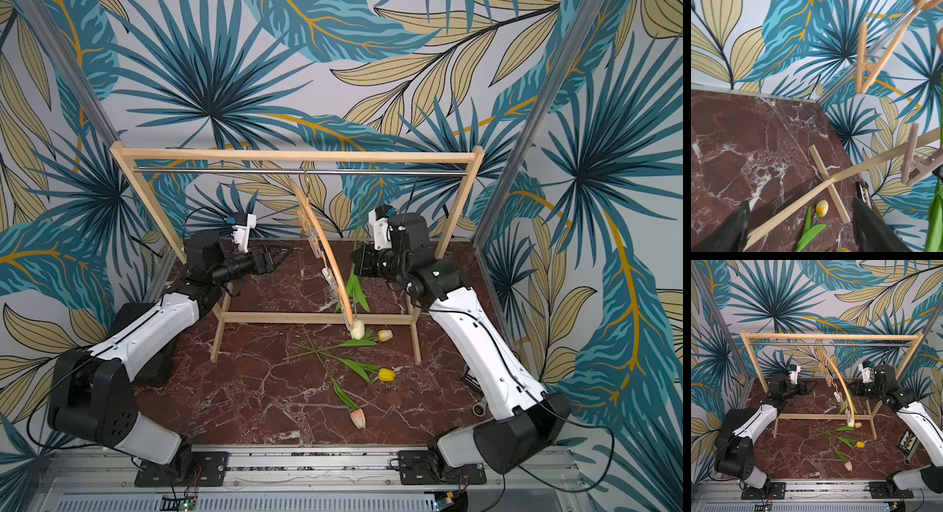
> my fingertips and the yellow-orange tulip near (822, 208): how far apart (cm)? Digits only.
37.4
